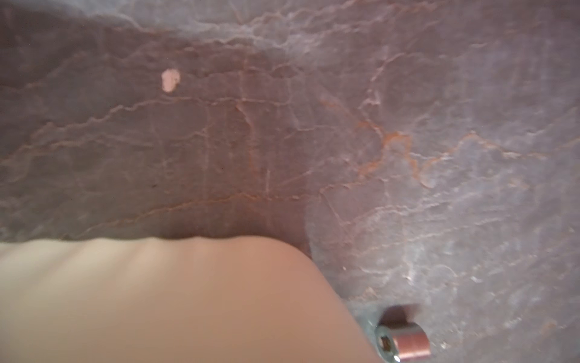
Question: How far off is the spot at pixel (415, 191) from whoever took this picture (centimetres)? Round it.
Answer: Approximately 11 cm

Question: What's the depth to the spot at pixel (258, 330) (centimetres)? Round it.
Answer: Approximately 6 cm

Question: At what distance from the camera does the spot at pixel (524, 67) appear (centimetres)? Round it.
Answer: Approximately 11 cm

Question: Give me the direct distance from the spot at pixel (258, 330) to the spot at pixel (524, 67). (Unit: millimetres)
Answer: Approximately 170 mm

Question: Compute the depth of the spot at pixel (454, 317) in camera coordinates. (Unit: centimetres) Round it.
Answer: Approximately 15 cm

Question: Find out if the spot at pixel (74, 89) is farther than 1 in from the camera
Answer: Yes

